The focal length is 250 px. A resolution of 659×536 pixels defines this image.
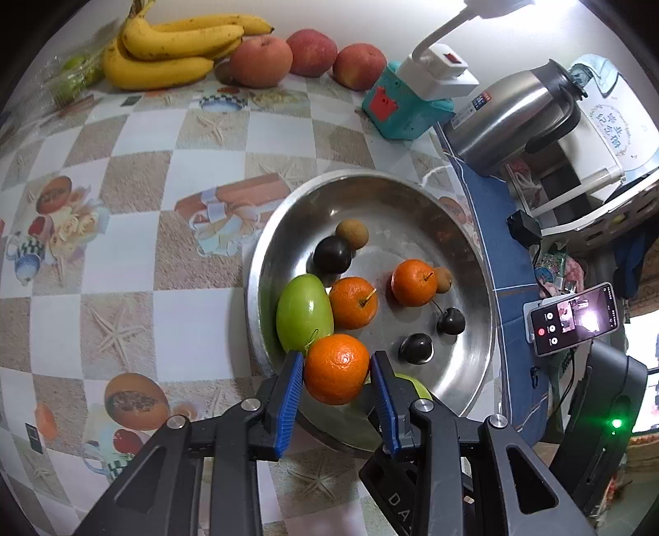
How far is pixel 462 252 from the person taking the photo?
23.8 cm

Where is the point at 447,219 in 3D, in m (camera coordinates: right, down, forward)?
(0.115, -0.072, 0.230)

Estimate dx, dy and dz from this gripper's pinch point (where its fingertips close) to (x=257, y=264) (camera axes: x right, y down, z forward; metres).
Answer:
(-0.045, -0.050, 0.014)

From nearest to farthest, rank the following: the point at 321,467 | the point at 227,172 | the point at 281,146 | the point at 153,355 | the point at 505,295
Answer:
the point at 153,355, the point at 321,467, the point at 227,172, the point at 281,146, the point at 505,295

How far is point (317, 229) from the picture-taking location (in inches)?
7.71

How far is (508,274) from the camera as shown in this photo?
1.046 ft

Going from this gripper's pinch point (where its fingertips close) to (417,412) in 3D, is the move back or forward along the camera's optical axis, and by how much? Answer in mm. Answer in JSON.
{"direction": "back", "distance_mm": 59}

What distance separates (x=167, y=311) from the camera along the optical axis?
144mm

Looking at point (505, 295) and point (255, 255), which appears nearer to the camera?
point (255, 255)

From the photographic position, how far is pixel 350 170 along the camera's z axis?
0.189 metres

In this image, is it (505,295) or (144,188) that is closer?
(144,188)

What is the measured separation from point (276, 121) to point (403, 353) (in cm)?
25.2

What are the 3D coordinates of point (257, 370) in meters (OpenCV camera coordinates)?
(-0.052, 0.055, 0.161)

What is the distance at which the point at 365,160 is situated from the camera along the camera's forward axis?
0.245m

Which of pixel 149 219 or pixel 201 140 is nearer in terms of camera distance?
pixel 149 219

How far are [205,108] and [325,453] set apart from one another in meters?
0.330

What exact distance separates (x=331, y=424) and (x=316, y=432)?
0.019 metres

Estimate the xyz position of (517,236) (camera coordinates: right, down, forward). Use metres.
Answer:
(0.322, -0.095, 0.352)

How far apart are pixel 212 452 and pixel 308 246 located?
0.157 metres

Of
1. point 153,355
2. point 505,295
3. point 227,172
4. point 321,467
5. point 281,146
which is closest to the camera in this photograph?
point 153,355

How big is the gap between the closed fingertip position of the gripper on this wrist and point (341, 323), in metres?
0.045

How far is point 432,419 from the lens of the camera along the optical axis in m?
0.067

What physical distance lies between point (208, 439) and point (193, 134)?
0.235 metres

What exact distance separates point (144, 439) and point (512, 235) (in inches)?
21.16

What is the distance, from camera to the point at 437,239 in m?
0.243

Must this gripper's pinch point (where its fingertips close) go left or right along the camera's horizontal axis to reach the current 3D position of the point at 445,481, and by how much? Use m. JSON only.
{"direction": "right", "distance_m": 0.027}

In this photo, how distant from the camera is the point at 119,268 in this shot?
0.436 feet
